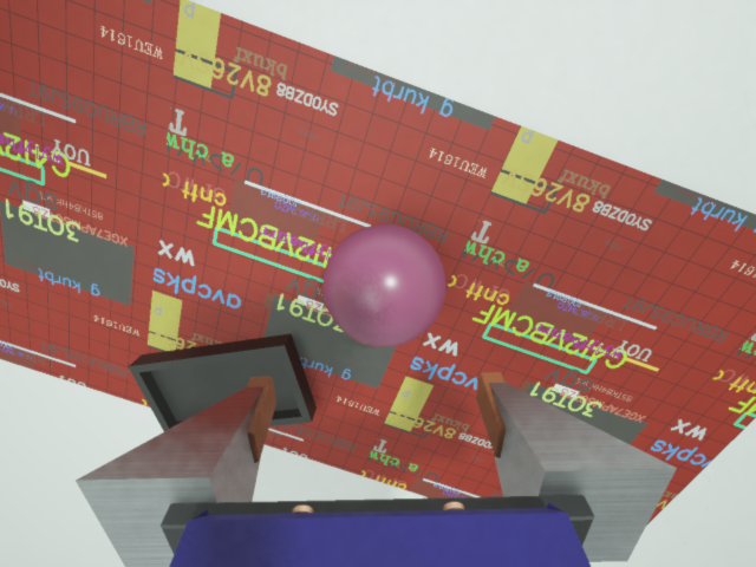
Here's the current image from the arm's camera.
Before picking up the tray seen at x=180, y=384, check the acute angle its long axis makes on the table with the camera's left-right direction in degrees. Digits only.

12

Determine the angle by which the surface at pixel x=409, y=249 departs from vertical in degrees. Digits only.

26

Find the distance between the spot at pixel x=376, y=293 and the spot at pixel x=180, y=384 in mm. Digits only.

169

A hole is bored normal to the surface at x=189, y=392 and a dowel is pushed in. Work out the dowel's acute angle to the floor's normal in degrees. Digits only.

0

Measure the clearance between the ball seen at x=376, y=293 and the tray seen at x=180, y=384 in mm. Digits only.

47

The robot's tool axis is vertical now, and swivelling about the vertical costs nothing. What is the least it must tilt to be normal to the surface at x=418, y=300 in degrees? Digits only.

36

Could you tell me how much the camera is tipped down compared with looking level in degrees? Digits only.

65

